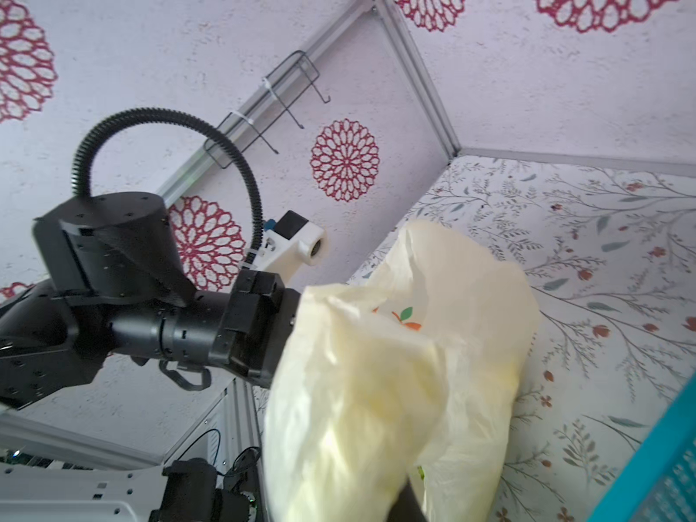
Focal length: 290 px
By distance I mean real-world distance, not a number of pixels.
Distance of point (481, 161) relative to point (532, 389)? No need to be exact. 47 cm
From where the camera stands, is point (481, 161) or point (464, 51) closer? That's point (464, 51).
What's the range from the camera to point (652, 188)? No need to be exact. Roughly 36 cm from the viewpoint.
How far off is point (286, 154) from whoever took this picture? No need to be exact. That's 61 cm.
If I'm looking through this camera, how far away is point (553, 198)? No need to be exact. 45 cm.
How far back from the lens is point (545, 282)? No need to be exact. About 38 cm.
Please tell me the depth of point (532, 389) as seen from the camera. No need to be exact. Point (532, 389) sits about 32 cm away.
